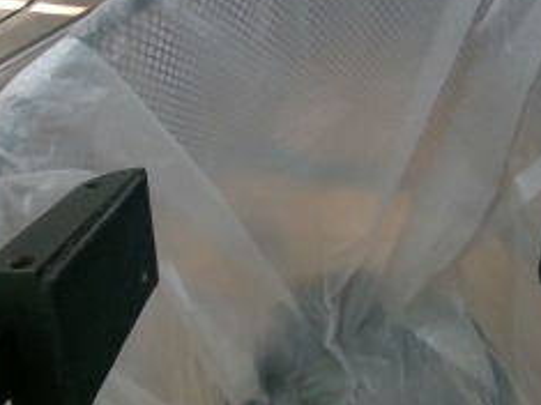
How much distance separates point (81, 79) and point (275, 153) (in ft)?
0.347

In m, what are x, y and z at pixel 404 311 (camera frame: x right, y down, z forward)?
(0.092, 0.075, 0.335)

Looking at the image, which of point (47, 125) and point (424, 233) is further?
point (424, 233)

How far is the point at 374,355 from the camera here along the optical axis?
332 mm

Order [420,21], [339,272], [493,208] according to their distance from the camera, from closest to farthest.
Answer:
[420,21] → [493,208] → [339,272]

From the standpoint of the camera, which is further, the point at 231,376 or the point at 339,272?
the point at 339,272

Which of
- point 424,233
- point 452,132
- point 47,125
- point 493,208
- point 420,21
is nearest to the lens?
point 47,125

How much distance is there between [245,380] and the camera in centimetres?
30.7

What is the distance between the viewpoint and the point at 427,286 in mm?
322

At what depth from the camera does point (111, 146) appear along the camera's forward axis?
15.9cm

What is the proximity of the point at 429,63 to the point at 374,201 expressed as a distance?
9.2cm

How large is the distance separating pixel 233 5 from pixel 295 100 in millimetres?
54

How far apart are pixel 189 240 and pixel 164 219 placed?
0.021m

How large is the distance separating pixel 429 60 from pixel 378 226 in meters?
0.113

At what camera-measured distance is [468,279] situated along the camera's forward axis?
30.7 centimetres

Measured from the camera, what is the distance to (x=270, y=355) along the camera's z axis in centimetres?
32.3

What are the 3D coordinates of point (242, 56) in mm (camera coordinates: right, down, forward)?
(-10, -57, 194)

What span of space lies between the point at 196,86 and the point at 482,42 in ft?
0.365

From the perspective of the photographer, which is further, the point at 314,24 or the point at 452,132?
the point at 452,132

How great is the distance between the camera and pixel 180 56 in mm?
178

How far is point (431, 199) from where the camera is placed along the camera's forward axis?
259 millimetres

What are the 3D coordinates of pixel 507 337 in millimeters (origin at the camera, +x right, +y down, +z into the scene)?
(146, 83, 293)

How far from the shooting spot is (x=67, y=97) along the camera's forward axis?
146 mm
